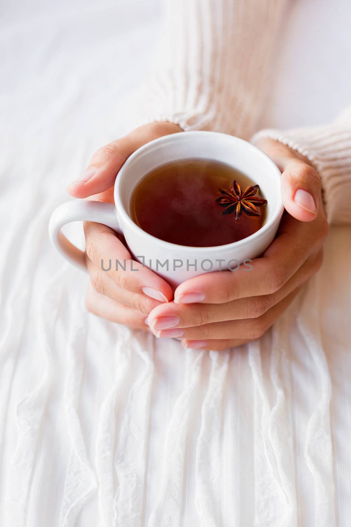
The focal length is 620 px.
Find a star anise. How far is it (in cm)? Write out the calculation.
Pixel: (240, 201)
Edge pixels: (216, 199), (265, 203)
Apparent size = √((265 − 216)² + (203 − 199)²) = 49 px
Physical size ≈ 2.8 cm
Depth = focal length × physical size ÷ apparent size = 620 × 2.8 ÷ 49 = 35.4 cm
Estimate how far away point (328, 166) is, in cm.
41.5
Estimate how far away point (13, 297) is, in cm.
40.9
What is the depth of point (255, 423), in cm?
35.6
